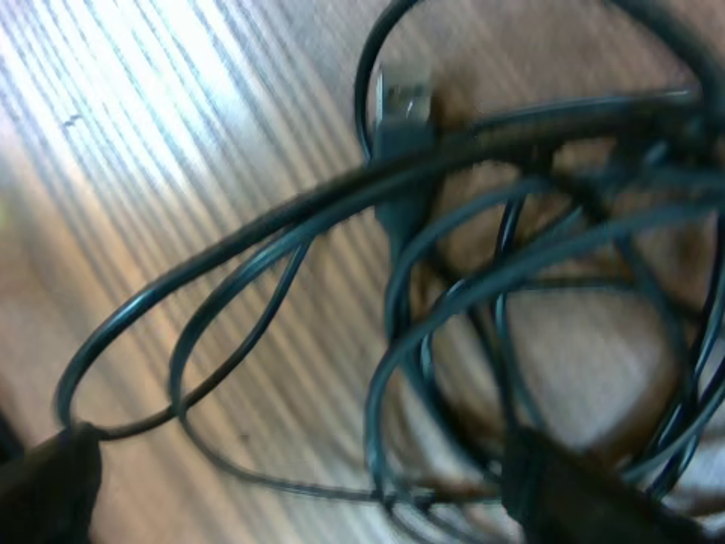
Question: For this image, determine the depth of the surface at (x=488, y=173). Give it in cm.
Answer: 12.4

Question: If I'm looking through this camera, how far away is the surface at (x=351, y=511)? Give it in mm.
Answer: 172

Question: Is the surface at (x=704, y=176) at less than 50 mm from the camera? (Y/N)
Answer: N

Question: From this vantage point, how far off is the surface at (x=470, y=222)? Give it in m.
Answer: 0.129

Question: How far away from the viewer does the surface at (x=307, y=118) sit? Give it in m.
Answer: 0.135

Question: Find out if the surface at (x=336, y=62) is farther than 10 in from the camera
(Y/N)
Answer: N

